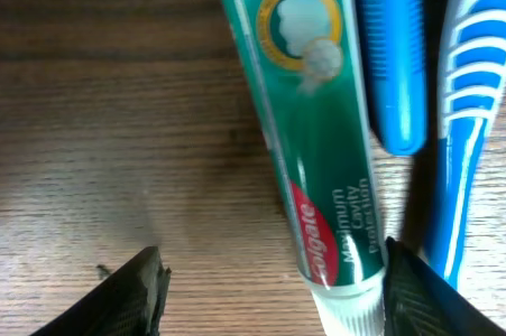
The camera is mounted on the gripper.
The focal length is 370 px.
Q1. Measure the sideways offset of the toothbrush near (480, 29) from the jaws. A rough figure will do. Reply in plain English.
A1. The side-to-side move that centers the gripper on the toothbrush near (480, 29) is 4 cm right.

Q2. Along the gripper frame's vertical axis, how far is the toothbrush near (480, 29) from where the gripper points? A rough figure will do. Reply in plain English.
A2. The up/down move of the end effector in its own frame that lines it up with the toothbrush near (480, 29) is 6 cm up.

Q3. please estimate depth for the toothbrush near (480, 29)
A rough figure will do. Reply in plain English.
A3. The range from the camera to the toothbrush near (480, 29) is 7 cm.

